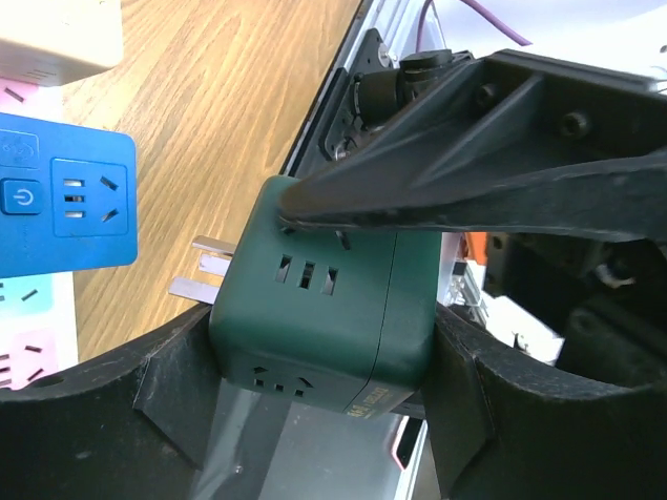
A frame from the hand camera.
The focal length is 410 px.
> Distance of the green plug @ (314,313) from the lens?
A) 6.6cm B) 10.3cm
B)
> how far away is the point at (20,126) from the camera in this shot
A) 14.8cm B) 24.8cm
A)
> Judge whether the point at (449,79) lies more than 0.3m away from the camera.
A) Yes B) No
B)
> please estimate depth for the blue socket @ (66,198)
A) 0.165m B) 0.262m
A)
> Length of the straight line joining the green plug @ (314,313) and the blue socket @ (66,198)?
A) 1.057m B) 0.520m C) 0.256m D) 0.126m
D)
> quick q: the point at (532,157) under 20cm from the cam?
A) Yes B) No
A)
